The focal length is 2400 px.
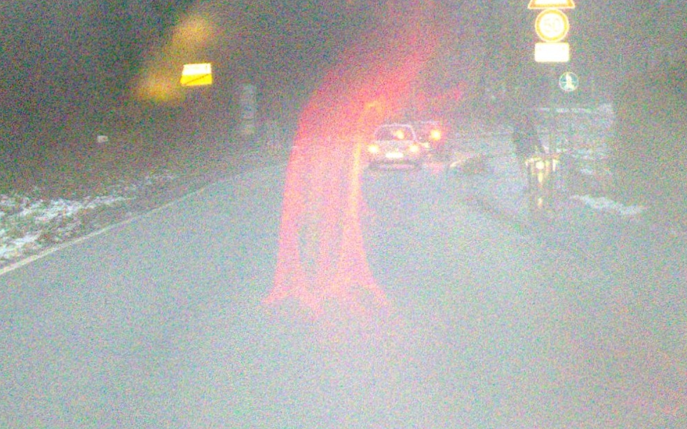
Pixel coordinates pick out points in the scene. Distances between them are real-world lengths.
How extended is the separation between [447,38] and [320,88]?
2508cm

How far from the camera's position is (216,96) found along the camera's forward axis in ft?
223

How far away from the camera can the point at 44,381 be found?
14.3 metres

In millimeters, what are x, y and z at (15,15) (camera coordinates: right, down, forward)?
(-5955, -3599, 43819)

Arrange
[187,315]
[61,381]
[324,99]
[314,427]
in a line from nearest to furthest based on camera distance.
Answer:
[314,427] < [61,381] < [187,315] < [324,99]

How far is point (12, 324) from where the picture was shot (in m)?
18.4

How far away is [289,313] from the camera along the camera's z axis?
63.4 feet

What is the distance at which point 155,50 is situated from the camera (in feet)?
215

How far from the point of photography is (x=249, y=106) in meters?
67.9

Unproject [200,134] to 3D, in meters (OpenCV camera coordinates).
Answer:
(-4.01, -2.24, 67.95)

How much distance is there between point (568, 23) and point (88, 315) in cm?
2512

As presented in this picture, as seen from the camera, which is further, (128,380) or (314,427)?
(128,380)

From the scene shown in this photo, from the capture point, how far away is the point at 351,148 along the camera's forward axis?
224 feet

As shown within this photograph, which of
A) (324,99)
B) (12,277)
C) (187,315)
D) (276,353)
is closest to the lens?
(276,353)

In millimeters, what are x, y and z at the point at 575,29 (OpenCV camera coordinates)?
(4141, -3295, 42800)

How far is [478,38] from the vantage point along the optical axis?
4298 cm

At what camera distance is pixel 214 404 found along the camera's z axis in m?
13.1

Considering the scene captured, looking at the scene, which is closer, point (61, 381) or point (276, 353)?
point (61, 381)

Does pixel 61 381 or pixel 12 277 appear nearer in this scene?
pixel 61 381

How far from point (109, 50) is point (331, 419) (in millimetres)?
55650

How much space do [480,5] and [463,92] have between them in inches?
62.4

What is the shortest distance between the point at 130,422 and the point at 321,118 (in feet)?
182

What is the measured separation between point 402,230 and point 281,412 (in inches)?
1196
